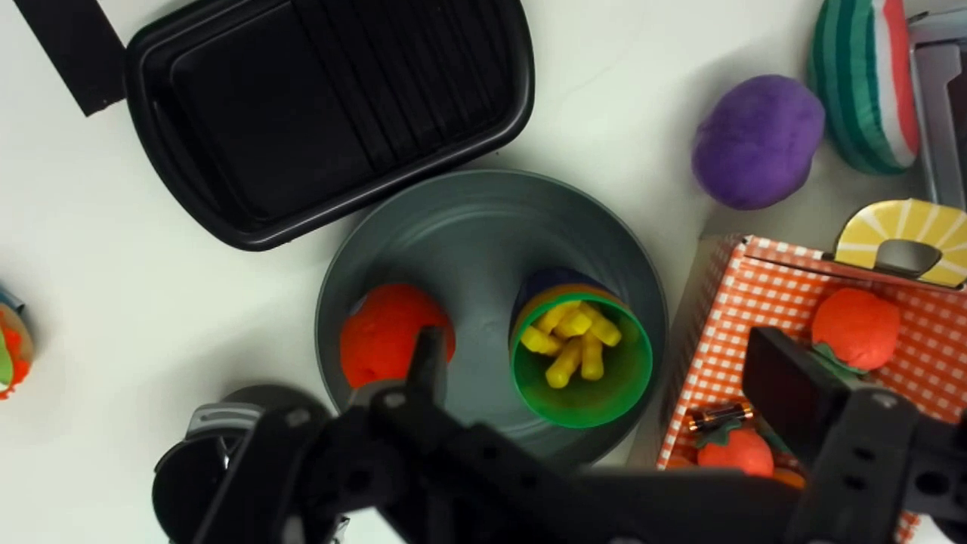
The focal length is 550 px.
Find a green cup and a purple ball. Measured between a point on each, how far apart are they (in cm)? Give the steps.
Green cup: pixel (585, 405), depth ≈ 33.0 cm
Purple ball: pixel (760, 131), depth ≈ 32.7 cm
Difference across the image ≈ 19.2 cm
Depth difference = 33.0 − 32.7 = 0.3 cm
Straight-line distance = √(difference across the image² + depth difference²) = √(19.2² + 0.3²) = 19.2 cm
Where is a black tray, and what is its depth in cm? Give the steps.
Location: (310, 103)
Edges: (134, 125), (523, 125)
Apparent size = 523 − 134 = 389 px
Real size ≈ 25.0 cm
Depth = focal length × real size ÷ apparent size = 550 × 25.0 ÷ 389 = 35.3 cm
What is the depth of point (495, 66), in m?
0.37
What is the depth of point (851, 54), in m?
0.33
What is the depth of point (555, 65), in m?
0.37
